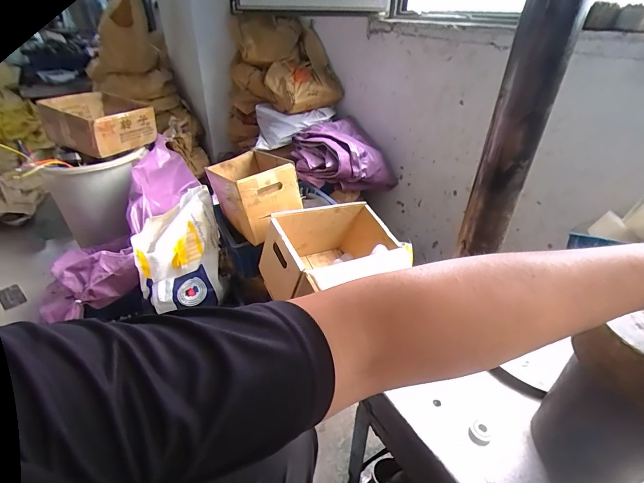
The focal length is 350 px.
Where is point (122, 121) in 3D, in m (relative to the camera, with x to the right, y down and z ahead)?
(-0.753, -0.455, 1.322)

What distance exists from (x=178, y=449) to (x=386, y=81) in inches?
56.25

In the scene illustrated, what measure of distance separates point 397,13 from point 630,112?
0.899 metres

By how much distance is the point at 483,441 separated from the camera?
0.517 metres

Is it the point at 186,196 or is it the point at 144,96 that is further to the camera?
the point at 144,96

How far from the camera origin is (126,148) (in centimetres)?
135.4

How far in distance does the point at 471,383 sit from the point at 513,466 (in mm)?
123

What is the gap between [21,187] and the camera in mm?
1906

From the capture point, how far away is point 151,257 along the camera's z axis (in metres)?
0.910

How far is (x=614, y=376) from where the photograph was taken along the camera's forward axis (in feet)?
1.225

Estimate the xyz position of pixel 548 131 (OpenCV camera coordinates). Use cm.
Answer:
(57.9, -28.1, 89.3)

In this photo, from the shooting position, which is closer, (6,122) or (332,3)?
(332,3)

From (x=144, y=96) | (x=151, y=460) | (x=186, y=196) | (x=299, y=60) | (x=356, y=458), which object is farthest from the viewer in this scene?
(x=144, y=96)

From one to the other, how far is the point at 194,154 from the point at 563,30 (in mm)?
1710

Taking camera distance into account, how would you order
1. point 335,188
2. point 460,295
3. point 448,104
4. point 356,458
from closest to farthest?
point 460,295, point 356,458, point 448,104, point 335,188

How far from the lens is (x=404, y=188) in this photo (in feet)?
4.737

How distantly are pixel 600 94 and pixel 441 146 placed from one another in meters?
0.525

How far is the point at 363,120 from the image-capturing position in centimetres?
152.5

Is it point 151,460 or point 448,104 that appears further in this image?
point 448,104

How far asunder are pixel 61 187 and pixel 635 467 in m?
1.738

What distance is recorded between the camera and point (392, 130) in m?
1.441

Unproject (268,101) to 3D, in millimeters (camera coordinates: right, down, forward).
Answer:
(-242, -634, 1578)

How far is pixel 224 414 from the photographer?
208 mm
